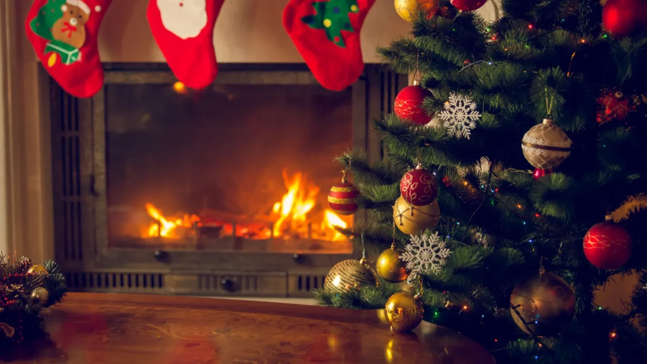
**Question:** What's the z-distance of the gold ornament ball at pixel (x=543, y=304) from the camera, in cm? Just the number.
**Answer:** 150

**Question:** What's the 3D distance the fireplace at pixel (x=206, y=180) to the white snowflake ornament at pixel (x=425, y=255), in cm? Just the number.
**Answer:** 117

**Question:** State how much farther from the camera the surface at (x=347, y=4) is than the white snowflake ornament at pixel (x=425, y=255). Report lengths in cm. Just the number.
**Answer:** 76

**Question:** Camera-wise, the red ornament with swirl pattern at pixel (x=607, y=244) or the fireplace, which is closer?
**Answer:** red ornament with swirl pattern

